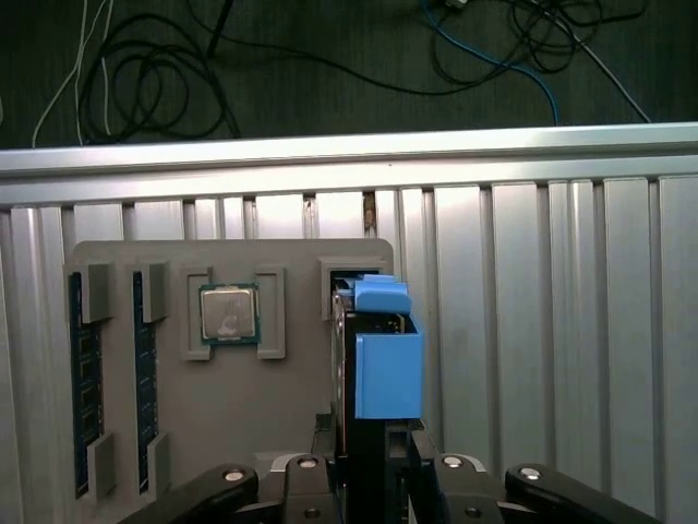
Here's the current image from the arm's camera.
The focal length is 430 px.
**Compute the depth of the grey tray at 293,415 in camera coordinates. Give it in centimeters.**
28.5 centimeters, roughly.

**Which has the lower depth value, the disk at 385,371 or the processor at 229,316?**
The disk.

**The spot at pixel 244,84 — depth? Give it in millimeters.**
It's about 1106 millimeters away.

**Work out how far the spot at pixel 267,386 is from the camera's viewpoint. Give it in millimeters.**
Around 284 millimeters.

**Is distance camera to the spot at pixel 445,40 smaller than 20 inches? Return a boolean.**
False

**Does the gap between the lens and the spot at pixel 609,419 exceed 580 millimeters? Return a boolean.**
False

